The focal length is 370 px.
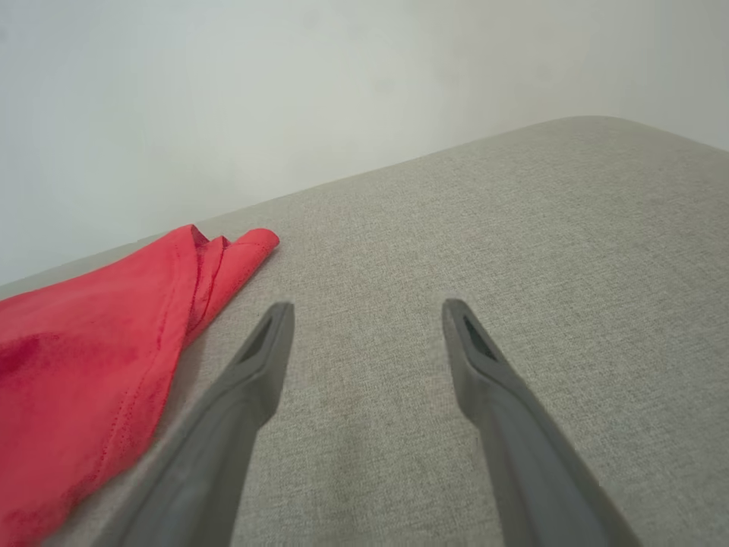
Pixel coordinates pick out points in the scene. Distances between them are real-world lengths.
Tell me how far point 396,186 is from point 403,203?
0.045 m

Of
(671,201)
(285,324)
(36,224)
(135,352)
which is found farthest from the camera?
(36,224)

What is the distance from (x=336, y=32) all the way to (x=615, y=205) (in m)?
0.419

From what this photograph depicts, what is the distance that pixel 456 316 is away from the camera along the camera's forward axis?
99mm

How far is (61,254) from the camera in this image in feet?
1.981

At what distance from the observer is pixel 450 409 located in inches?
5.93

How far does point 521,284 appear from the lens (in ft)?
0.646

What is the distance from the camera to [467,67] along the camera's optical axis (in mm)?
527

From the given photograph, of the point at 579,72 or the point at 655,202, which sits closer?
the point at 655,202

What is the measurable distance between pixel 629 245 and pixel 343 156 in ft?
1.448

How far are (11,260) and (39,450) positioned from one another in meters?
0.618

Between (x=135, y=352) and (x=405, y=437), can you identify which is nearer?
(x=405, y=437)

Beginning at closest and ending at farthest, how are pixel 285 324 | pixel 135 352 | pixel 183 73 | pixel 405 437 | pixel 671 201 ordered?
1. pixel 285 324
2. pixel 405 437
3. pixel 135 352
4. pixel 671 201
5. pixel 183 73

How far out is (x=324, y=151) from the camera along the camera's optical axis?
56.7 cm

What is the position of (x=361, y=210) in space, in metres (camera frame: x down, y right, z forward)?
(-0.053, -0.001, 0.316)

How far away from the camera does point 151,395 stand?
6.70 inches

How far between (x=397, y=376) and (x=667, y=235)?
0.581 ft

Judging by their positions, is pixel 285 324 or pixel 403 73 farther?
pixel 403 73

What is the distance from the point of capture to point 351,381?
173mm

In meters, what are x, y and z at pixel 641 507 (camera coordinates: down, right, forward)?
(0.077, 0.091, 0.108)

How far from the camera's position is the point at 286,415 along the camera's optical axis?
16.7 cm

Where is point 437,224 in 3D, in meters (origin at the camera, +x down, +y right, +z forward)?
(-0.035, 0.053, 0.265)

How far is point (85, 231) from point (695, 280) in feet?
2.400
